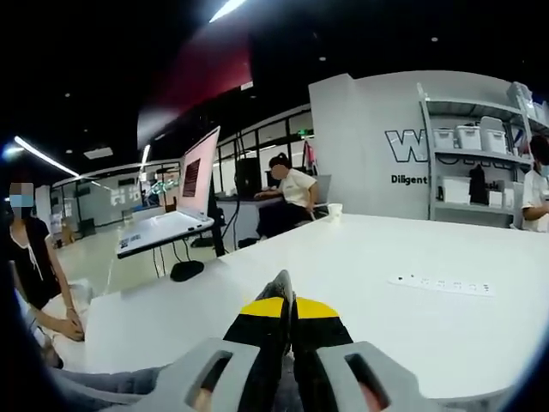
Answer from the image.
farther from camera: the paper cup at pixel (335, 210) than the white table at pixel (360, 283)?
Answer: Yes.
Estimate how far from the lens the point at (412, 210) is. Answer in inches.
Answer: 80.2 inches.
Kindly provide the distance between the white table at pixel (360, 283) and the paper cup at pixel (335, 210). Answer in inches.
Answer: 20.4 inches.
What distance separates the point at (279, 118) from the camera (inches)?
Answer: 149.1 inches.
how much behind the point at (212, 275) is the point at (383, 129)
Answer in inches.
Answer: 64.2 inches.
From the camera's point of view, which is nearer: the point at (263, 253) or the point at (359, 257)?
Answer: The point at (359, 257).
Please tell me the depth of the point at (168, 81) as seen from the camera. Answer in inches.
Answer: 15.2 inches.
